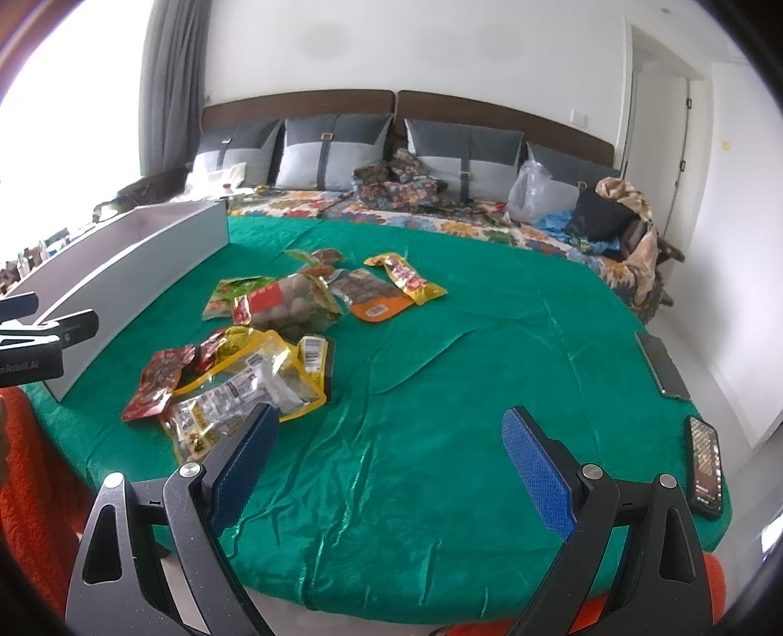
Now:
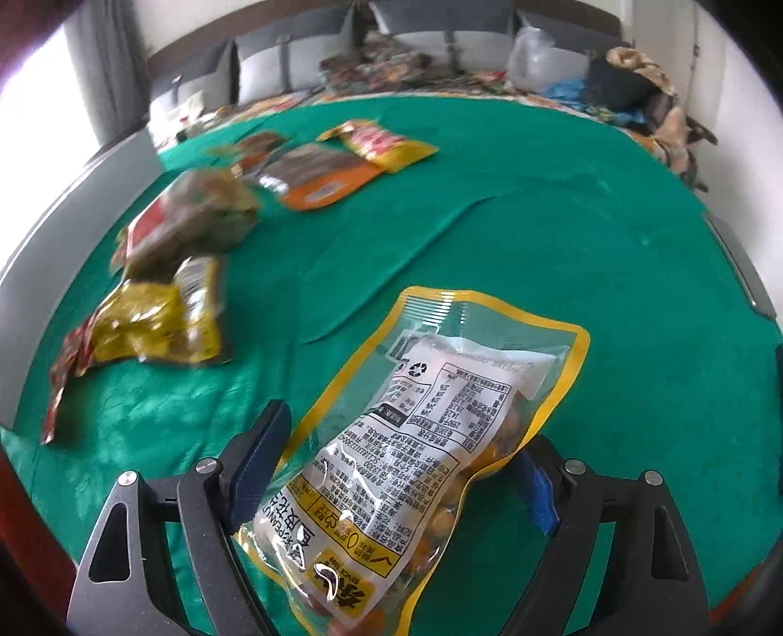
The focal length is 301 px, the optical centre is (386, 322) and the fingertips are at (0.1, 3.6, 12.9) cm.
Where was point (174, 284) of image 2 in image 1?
[297, 346]
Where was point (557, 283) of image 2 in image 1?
[502, 382]
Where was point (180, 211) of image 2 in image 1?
[295, 301]
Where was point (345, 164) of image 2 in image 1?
[388, 292]
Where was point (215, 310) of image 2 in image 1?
[325, 372]
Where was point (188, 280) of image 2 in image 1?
[309, 348]
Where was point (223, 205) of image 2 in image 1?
[324, 306]
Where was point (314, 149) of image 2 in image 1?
[367, 275]
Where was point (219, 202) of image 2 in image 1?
[322, 304]
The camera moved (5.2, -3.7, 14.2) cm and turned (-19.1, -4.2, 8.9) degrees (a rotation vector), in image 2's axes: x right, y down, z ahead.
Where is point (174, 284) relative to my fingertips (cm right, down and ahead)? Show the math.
Same point in image 1: (297, 346)
Lens distortion: too large to triangulate
Depth ~ 14.0 cm
Right of the camera ~ -12.1 cm
Down from the camera ~ -2.1 cm
From the fingertips = (right, down, depth) - fingertips = (-12.1, -2.1, 14.0) - (0.1, 3.6, 12.9) = (-12.2, -5.7, 1.1) cm
Between the fingers? no
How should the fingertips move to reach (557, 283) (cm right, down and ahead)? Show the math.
Same point in image 1: (502, 382)
Lens distortion: too large to triangulate
Depth ~ 15.0 cm
Right of the camera ~ 9.7 cm
Down from the camera ~ -2.2 cm
From the fingertips = (right, down, depth) - fingertips = (9.7, -2.2, 15.0) - (0.1, 3.6, 12.9) = (9.6, -5.8, 2.1) cm
Between the fingers? no
